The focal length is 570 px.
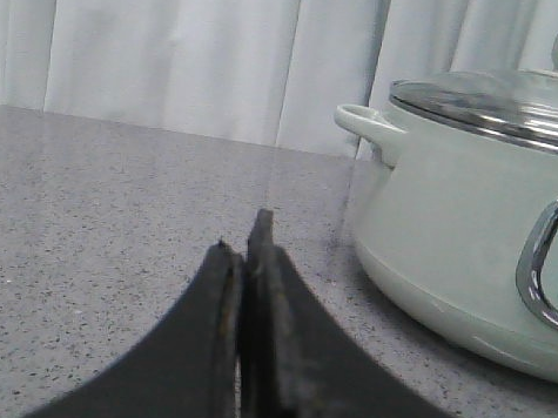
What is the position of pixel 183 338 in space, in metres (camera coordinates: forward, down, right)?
(0.082, 0.018, -0.013)

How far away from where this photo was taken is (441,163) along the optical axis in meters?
0.328

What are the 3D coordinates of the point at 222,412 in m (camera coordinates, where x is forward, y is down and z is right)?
(0.068, 0.023, -0.006)

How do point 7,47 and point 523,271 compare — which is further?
point 7,47

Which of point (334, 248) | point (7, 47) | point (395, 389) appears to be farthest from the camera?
point (7, 47)

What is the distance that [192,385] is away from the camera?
69 millimetres

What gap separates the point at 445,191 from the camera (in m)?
0.327

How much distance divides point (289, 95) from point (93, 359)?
21.52 inches

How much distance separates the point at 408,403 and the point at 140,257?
1.139ft

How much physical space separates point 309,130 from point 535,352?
1.705 feet

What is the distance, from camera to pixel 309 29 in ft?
2.421

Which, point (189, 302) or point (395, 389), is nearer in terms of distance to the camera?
point (395, 389)

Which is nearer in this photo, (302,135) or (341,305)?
(341,305)

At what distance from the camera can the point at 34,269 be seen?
1.174 ft

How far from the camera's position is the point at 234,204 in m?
0.537

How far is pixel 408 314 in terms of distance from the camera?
368 millimetres

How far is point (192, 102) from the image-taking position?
77.1cm

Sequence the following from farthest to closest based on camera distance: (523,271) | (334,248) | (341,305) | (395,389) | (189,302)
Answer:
1. (334,248)
2. (341,305)
3. (523,271)
4. (189,302)
5. (395,389)

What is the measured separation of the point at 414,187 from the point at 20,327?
0.229m

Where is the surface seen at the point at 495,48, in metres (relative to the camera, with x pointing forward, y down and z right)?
(0.775, -0.215, 0.290)

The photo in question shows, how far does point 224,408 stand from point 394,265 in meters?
0.296

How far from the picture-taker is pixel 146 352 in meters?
0.077

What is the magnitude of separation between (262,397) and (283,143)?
0.721m
